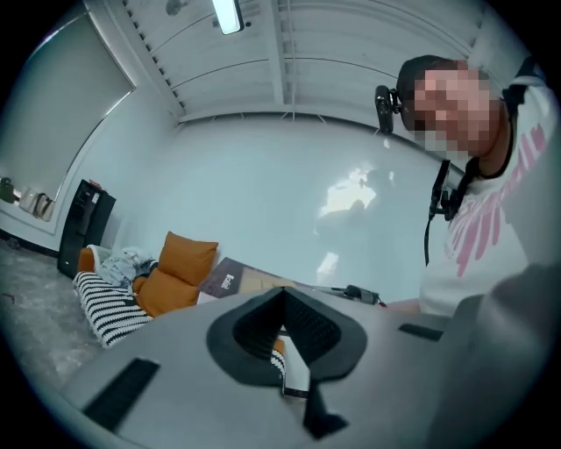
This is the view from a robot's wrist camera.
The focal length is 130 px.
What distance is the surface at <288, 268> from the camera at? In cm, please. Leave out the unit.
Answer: 86.4
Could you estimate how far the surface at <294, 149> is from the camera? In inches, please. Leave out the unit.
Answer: 47.5
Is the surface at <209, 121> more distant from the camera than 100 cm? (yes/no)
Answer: yes
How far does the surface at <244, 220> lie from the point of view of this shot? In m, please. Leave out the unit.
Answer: 1.010
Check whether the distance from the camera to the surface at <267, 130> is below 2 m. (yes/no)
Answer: yes
